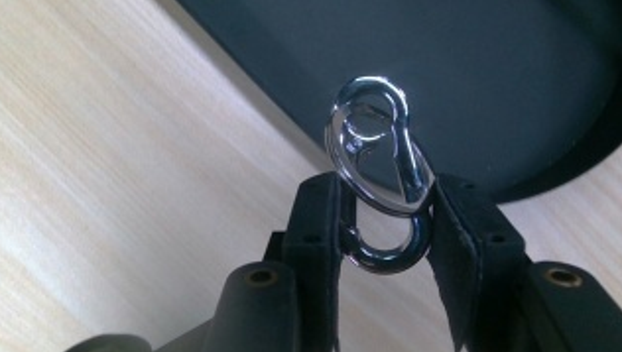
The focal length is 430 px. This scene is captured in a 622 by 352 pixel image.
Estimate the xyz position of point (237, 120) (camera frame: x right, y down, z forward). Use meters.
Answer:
(-0.029, -0.022, 0.176)

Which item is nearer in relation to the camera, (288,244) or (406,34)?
(288,244)

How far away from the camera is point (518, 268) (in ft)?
0.232

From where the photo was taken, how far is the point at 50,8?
0.179m

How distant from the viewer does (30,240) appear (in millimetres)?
179

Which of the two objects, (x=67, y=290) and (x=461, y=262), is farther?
(x=67, y=290)

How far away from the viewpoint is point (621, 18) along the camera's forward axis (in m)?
0.166

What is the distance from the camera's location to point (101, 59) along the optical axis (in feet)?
0.584

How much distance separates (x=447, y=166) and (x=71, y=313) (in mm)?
163

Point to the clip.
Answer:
[378,170]

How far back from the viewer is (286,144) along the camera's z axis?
175 mm

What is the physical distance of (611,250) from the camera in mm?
170

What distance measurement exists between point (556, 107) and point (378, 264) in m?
0.121

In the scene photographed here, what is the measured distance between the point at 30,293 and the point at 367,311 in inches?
5.31

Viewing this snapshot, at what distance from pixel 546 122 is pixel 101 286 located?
0.192 meters

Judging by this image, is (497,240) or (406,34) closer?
(497,240)

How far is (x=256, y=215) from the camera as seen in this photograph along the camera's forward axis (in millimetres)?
175

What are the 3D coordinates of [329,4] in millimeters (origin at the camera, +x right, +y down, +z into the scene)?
(8, -68, 172)
